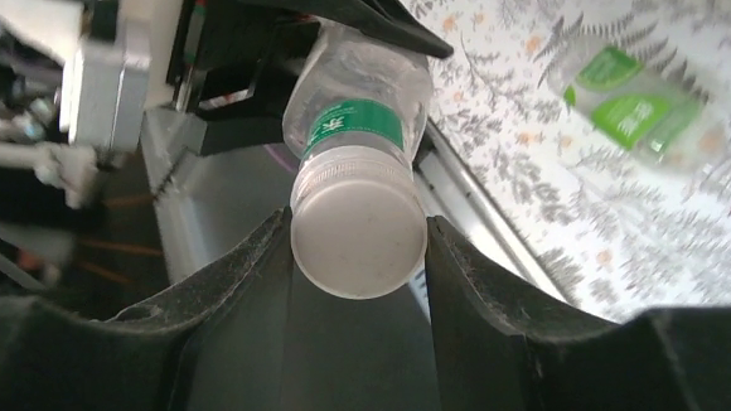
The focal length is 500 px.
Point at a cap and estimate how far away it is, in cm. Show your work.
Location: (359, 231)
Edge pixels: (359, 146), (359, 298)
Size in pixels = 298 − 146 = 152 px
Real size ≈ 4.4 cm
Depth = focal length × real size ÷ size in pixels = 500 × 4.4 ÷ 152 = 14.5 cm
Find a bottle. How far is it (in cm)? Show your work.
Location: (643, 111)
Edge pixels: (617, 143), (659, 74)
Size in pixels = √((659 − 617)² + (143 − 74)²) = 81 px
Real size ≈ 5.8 cm
Depth = focal length × real size ÷ size in pixels = 500 × 5.8 ÷ 81 = 35.8 cm
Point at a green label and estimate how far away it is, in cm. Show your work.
Location: (348, 116)
Edge pixels: (312, 127), (401, 123)
Size in pixels = √((401 − 312)² + (127 − 123)²) = 89 px
Real size ≈ 3.3 cm
Depth = focal length × real size ÷ size in pixels = 500 × 3.3 ÷ 89 = 18.5 cm
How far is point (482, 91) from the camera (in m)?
0.527
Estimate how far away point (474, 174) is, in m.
0.513
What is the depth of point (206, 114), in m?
0.234
